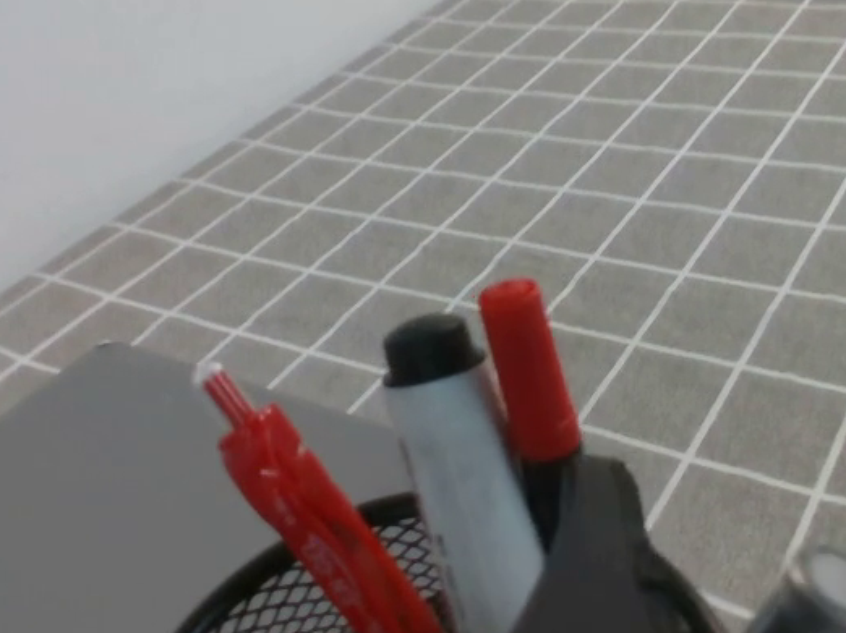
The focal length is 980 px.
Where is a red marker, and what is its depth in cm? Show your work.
Location: (274, 471)
Endpoints: (289, 544), (347, 500)
Span in pixels = √((347 - 289)² + (544 - 500)²) = 73 px
Real span ≈ 1.1 cm
Distance = focal length × real span / span in pixels = 980 × 1.1 / 73 = 14.8 cm
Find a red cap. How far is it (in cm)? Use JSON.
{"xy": [542, 415], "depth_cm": 13.9}
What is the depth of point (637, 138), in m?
0.485
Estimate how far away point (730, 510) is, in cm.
28.8
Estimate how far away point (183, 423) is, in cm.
36.3
